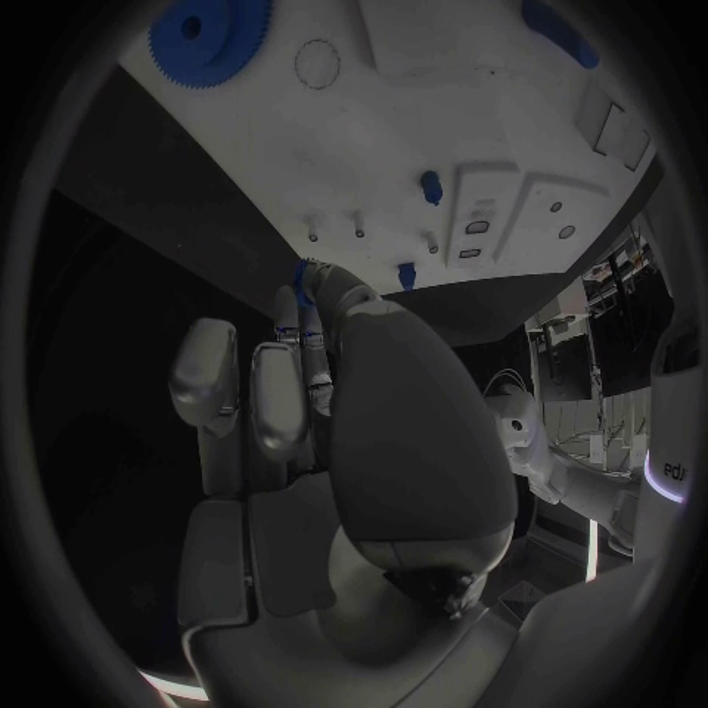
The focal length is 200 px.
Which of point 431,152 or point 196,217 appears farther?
point 196,217

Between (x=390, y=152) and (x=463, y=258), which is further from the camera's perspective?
(x=463, y=258)

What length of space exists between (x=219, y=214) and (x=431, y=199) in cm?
18.0

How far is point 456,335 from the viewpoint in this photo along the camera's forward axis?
51.6cm

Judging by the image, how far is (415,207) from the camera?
149mm

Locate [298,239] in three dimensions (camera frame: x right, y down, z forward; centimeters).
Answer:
(-5.1, -9.1, 18.2)

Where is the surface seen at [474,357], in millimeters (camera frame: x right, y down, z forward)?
(914, 25, 1283)

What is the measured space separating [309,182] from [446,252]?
15.9 cm

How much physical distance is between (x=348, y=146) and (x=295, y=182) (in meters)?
0.046

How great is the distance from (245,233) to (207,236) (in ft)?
0.145

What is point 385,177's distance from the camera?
0.409ft

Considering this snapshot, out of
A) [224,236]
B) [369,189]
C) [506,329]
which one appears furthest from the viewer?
[506,329]

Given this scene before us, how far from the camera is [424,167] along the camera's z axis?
0.375 ft

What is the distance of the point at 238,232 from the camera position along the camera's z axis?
6.44 inches

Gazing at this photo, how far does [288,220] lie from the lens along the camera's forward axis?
0.159 m

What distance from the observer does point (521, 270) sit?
8.31 inches

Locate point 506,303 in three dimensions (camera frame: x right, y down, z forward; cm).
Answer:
(31.5, -8.1, 31.8)

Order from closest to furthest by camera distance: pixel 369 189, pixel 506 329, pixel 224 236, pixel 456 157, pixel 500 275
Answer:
pixel 456 157, pixel 369 189, pixel 224 236, pixel 500 275, pixel 506 329

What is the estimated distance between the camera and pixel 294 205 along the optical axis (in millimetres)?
144

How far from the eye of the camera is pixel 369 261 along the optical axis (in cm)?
22.2

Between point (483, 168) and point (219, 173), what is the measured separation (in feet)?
0.644

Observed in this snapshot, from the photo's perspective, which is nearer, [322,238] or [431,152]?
[431,152]

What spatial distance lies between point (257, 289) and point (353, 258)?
14.9cm
